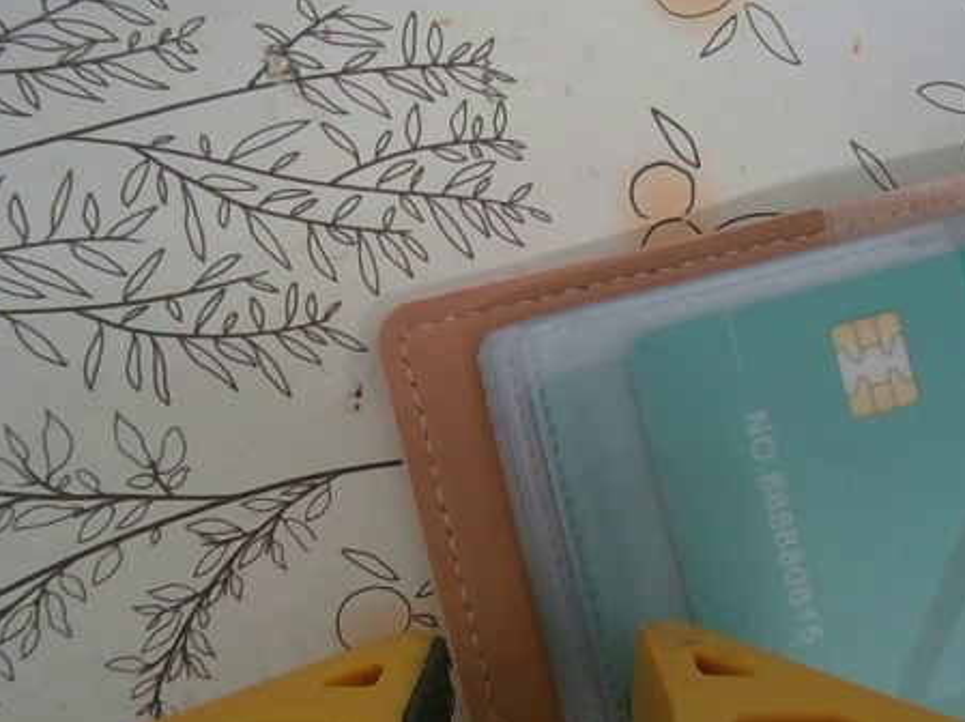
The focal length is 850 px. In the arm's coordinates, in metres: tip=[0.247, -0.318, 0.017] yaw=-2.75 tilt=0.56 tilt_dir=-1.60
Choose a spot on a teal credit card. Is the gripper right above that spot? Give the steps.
Teal credit card: at (854, 508)
Where the gripper would land: (529, 658)
Gap right in the image ≈ 0.037 m
Gap up in the image ≈ 0.017 m
Image right, in the arm's axes = (cos(yaw), sin(yaw)) = (cos(-2.75), sin(-2.75)) = (-0.924, -0.382)
Image up, in the arm's axes = (-sin(yaw), cos(yaw)) = (0.382, -0.924)
Move = gap right × image right + gap up × image up = 0.037 × (-0.924, -0.382) + 0.017 × (0.382, -0.924) = (-0.028, -0.030) m
New position = tip + move = (0.247, -0.318) + (-0.028, -0.030) = (0.219, -0.348) m
Length of the move = √((-0.028)² + (-0.030)²) = 0.041 m
Lined up (within 0.02 m)? 0.041 ≥ 0.02, so no
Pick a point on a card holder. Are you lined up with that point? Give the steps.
Card holder: at (435, 486)
Where the gripper would land: (529, 658)
Gap right in the image ≈ -0.010 m
Gap up in the image ≈ 0.019 m
Image right, in the arm's axes = (cos(yaw), sin(yaw)) = (cos(-2.75), sin(-2.75)) = (-0.924, -0.382)
Image up, in the arm's axes = (-sin(yaw), cos(yaw)) = (0.382, -0.924)
Move = gap right × image right + gap up × image up = -0.010 × (-0.924, -0.382) + 0.019 × (0.382, -0.924) = (0.016, -0.014) m
New position = tip + move = (0.247, -0.318) + (0.016, -0.014) = (0.263, -0.332) m
Length of the move = √(0.016² + (-0.014)²) = 0.021 m
Lined up (within 0.02 m)? 0.021 ≥ 0.02, so no
